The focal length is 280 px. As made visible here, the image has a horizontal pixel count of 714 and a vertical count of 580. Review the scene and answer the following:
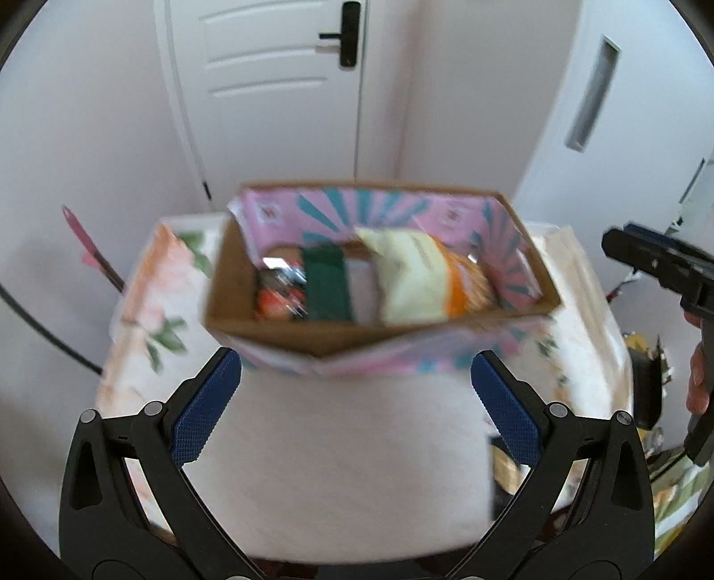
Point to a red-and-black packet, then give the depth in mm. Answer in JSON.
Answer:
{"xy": [279, 292], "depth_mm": 288}

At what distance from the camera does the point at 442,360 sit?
0.855 feet

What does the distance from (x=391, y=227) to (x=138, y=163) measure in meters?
0.991

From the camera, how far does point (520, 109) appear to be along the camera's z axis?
12.45 inches

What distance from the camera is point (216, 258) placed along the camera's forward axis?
0.218 m

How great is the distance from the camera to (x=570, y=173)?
329 mm

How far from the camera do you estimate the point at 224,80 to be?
792mm

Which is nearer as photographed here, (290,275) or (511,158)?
(290,275)

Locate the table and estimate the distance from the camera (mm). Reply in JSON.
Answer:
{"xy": [339, 469], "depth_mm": 208}

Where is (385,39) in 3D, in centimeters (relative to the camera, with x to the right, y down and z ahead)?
(9.9, -84.3, 72.3)

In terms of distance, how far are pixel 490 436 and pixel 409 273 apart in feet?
0.644

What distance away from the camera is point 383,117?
1002mm

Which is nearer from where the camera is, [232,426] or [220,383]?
[220,383]

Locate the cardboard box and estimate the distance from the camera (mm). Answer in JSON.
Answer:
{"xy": [277, 333], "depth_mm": 184}

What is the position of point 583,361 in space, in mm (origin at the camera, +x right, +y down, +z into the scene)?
(319, 126, 274)

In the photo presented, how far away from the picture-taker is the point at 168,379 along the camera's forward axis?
240 millimetres

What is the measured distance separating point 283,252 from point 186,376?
0.197 metres

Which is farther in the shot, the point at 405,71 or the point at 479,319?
the point at 405,71

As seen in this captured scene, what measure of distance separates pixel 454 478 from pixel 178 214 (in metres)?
1.343

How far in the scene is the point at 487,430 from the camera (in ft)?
0.760
